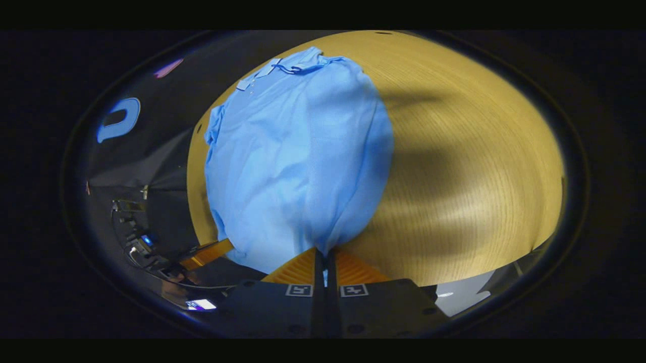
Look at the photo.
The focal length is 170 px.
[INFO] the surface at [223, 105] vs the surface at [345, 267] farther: surface at [223, 105]
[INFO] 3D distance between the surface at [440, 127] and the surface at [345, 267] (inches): 6.5
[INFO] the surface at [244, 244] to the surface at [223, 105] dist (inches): 17.3
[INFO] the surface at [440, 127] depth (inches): 4.6
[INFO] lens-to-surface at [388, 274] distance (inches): 5.1
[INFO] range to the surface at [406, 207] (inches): 5.2
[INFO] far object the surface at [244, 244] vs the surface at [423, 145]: surface at [244, 244]
